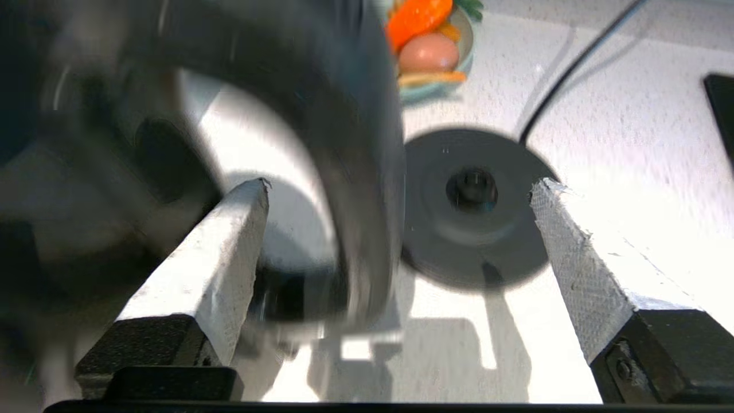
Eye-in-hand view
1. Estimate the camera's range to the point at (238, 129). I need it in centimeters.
34.2 cm from the camera.
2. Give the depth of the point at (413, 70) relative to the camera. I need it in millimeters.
About 343 mm from the camera.
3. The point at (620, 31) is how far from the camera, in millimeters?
399 mm, roughly.
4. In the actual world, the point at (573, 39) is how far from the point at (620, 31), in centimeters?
~4.8 cm
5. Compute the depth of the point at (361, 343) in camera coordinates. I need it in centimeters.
Roughly 23.4 cm from the viewpoint.
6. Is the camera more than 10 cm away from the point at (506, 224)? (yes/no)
Yes.
